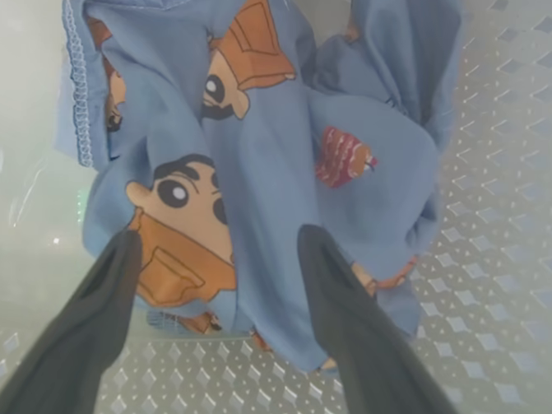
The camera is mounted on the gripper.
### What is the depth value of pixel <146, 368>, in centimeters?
~16.8 cm.

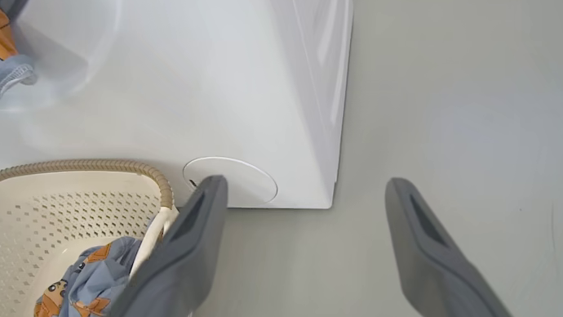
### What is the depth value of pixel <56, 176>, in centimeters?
~44.2 cm.

